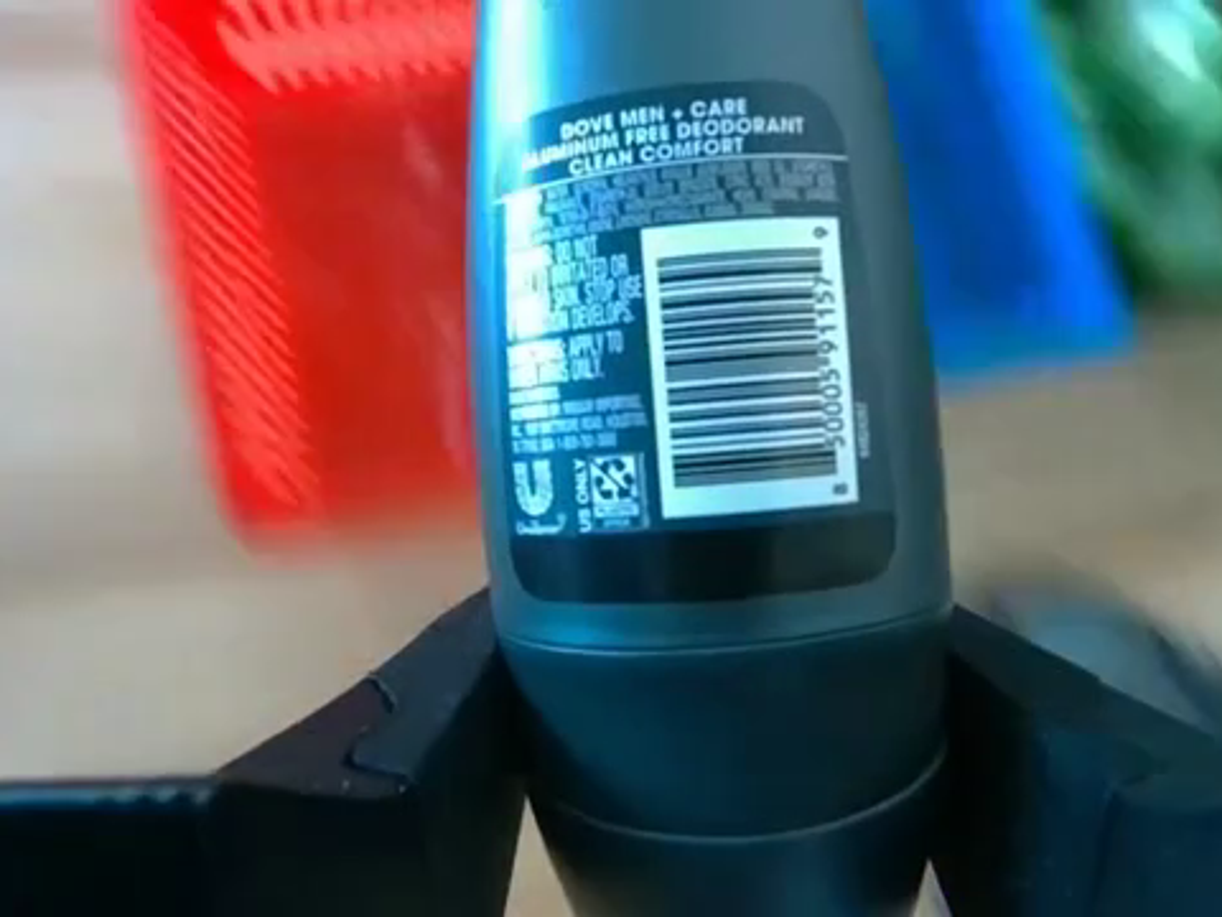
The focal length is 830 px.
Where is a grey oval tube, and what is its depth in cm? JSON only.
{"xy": [706, 373], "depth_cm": 6.8}
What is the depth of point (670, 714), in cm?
6.9
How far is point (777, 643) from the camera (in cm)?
6.8
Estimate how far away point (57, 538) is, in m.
0.224
